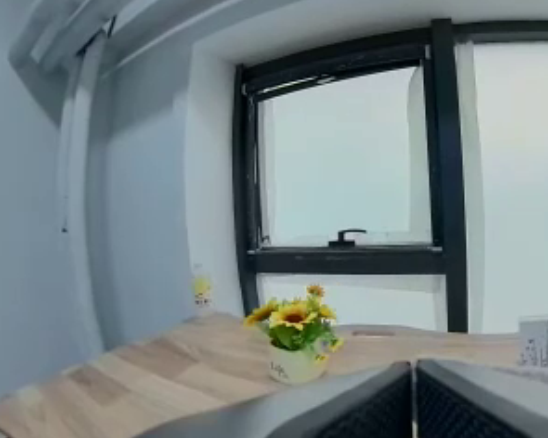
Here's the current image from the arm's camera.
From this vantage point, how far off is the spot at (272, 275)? 50.8 inches.
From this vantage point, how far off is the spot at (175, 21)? 48.4 inches.
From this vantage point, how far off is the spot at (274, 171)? 51.3 inches.
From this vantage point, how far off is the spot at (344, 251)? 42.1 inches.
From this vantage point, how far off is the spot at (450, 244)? 30.9 inches.
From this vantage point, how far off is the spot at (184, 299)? 44.9 inches.
